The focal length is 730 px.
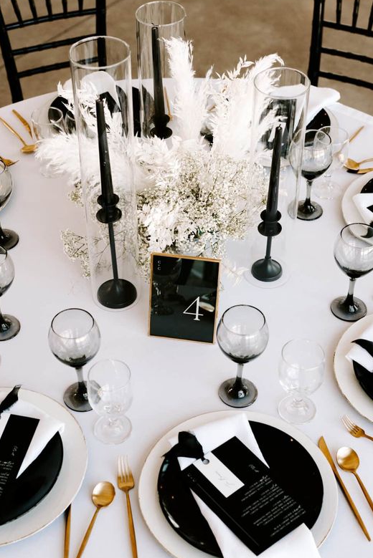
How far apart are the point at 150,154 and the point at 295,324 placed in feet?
1.62

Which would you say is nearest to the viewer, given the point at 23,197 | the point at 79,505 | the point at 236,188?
the point at 79,505

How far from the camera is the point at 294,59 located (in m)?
4.24

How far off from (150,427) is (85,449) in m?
0.14

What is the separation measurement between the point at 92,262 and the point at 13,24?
1355mm

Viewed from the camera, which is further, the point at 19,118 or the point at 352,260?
the point at 19,118

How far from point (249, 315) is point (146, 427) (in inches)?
12.0

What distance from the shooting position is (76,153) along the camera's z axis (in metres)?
1.60

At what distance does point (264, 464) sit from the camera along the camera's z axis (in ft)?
4.35

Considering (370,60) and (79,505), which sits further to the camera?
(370,60)

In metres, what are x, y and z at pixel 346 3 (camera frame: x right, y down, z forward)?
(1.01, -1.73, 4.69)

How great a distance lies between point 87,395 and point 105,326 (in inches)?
9.1

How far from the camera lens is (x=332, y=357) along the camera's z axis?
1.56 metres

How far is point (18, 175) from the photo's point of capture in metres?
2.03

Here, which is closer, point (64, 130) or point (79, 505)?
point (79, 505)

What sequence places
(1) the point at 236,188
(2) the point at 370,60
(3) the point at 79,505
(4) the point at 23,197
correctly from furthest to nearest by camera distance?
1. (2) the point at 370,60
2. (4) the point at 23,197
3. (1) the point at 236,188
4. (3) the point at 79,505

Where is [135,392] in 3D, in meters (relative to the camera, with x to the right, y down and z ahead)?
(-0.11, 0.24, 1.50)

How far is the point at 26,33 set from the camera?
14.8ft

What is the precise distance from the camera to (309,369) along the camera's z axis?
53.9 inches

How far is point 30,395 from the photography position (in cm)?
147

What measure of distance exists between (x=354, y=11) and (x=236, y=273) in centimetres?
146

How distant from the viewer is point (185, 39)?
200 cm

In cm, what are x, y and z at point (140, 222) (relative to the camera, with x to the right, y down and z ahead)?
(-10, -13, 165)
